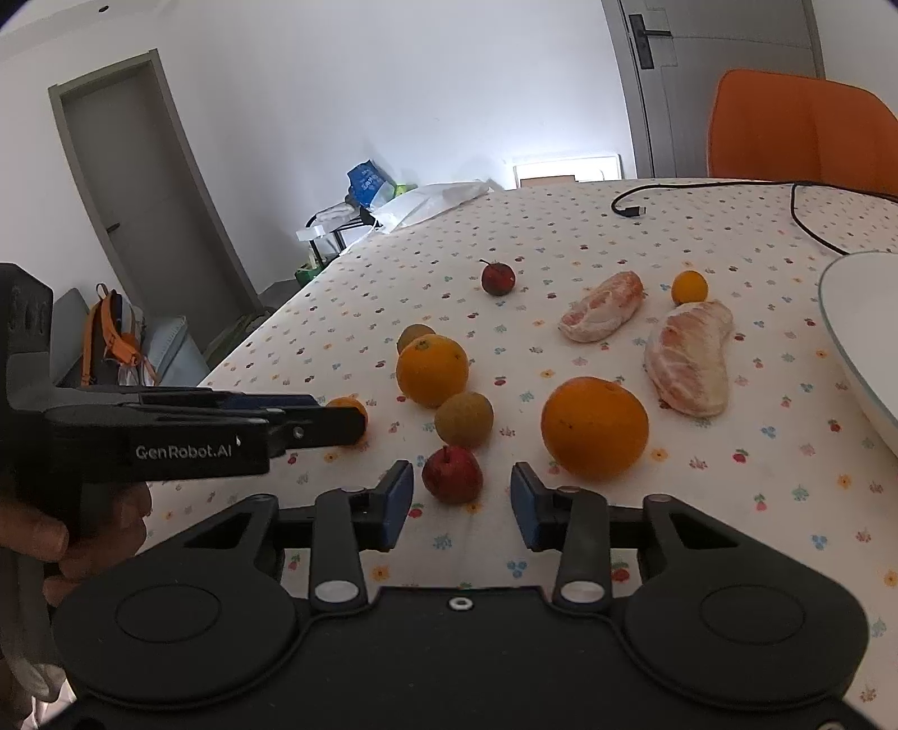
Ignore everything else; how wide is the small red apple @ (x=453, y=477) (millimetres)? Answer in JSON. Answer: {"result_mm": 25}
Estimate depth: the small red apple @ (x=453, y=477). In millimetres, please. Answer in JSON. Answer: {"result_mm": 164}
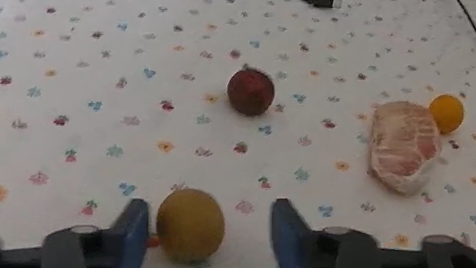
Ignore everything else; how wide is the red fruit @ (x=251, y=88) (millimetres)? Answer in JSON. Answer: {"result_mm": 25}
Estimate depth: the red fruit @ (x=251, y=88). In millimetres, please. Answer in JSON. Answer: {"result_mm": 245}
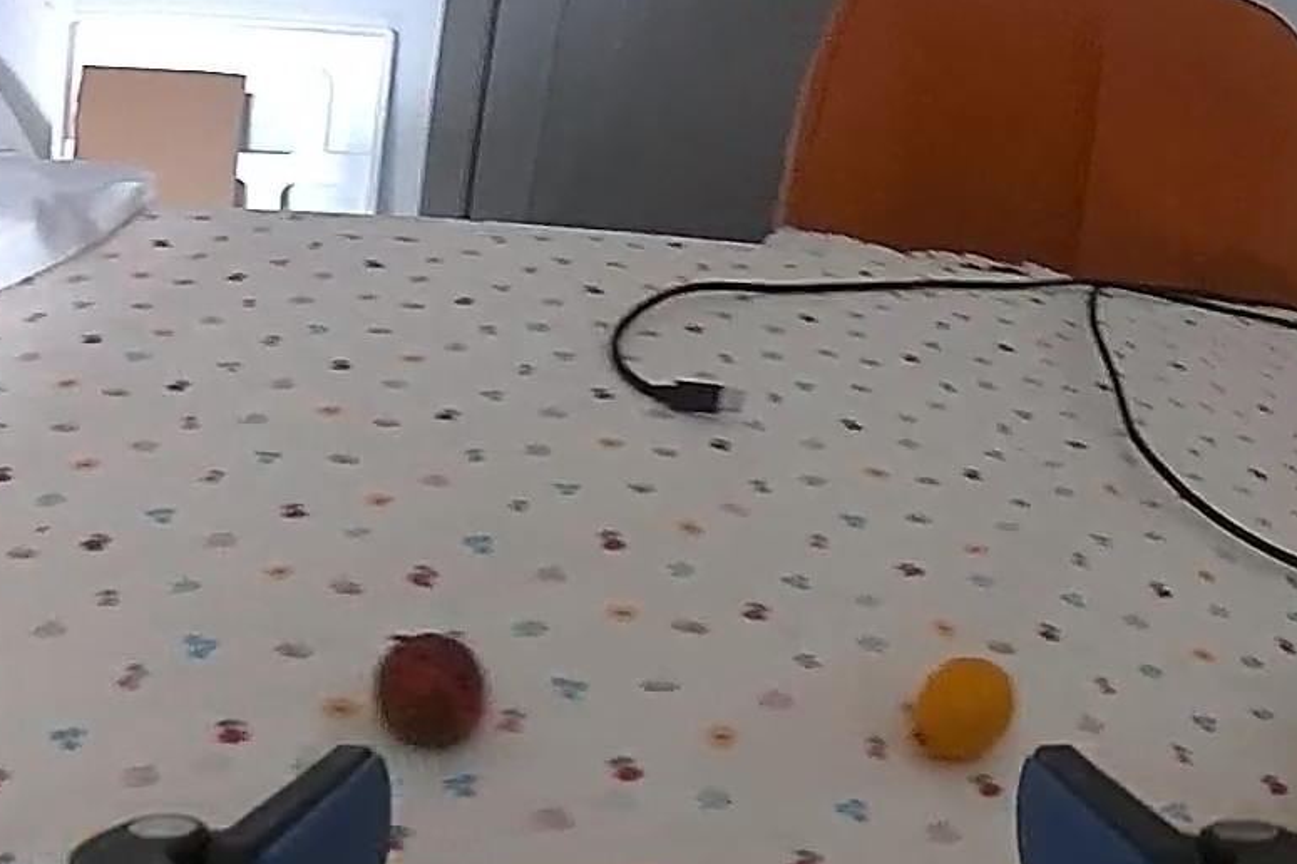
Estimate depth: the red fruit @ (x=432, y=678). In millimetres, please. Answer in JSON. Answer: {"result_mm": 262}
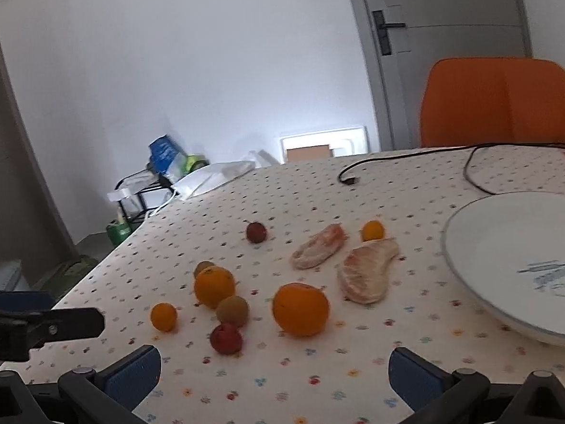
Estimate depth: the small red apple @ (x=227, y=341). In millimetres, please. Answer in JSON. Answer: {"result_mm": 262}
